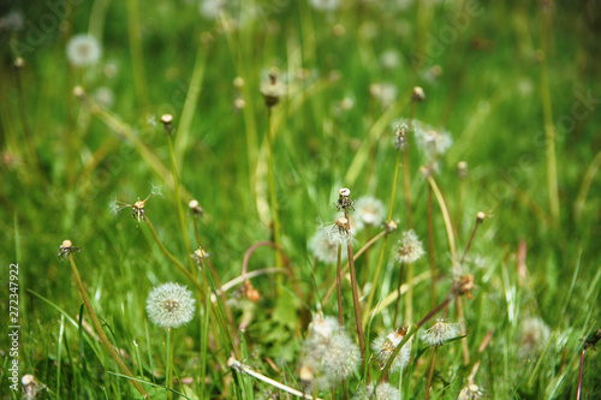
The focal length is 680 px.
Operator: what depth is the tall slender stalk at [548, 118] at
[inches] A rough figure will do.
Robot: 36 inches
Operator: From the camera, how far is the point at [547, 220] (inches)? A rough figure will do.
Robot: 36 inches
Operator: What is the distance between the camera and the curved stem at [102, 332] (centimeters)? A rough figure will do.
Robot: 54 centimeters
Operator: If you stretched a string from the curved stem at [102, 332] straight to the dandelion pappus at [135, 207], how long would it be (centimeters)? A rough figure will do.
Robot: 10 centimeters
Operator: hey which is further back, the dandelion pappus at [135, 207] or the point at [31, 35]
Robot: The point at [31, 35]
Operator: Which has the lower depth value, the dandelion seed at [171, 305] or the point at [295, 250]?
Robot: The dandelion seed at [171, 305]
